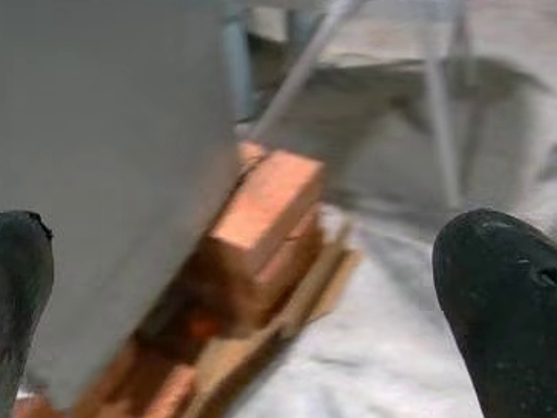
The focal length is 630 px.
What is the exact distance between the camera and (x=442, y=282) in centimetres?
10.5

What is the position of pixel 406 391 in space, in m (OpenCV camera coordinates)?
(0.174, 0.252, 0.878)

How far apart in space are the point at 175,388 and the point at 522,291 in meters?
0.799

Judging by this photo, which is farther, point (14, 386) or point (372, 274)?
point (372, 274)

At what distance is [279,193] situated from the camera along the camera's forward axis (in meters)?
0.902

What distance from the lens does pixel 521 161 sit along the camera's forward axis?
117.8cm

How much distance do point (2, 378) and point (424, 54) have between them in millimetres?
916

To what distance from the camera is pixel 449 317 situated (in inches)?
4.08

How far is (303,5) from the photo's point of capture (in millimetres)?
941

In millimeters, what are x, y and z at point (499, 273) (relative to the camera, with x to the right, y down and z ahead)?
(29, 9, 86)

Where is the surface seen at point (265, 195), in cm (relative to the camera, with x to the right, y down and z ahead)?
(-2.0, -1.9, 90.1)

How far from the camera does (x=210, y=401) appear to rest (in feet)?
2.724

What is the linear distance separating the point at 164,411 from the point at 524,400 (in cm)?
78.2

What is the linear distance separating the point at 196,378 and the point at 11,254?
80.5 centimetres

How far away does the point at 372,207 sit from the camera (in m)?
1.123

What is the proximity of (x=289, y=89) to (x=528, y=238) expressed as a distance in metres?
0.949

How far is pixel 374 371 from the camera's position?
0.899 meters

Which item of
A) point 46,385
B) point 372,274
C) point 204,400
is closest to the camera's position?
point 46,385

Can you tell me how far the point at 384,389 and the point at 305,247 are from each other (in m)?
0.235

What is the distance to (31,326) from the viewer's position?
9.3cm

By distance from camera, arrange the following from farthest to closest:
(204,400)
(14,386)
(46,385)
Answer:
(204,400), (46,385), (14,386)

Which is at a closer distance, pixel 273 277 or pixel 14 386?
pixel 14 386

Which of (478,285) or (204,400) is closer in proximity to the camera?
(478,285)
